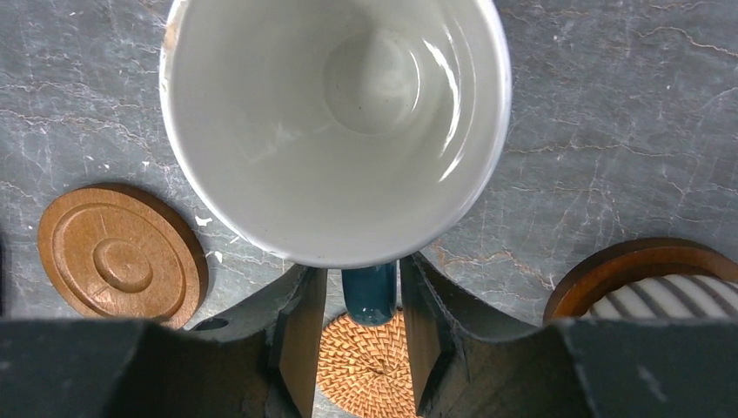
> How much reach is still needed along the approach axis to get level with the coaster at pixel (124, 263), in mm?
45
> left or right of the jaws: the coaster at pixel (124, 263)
left
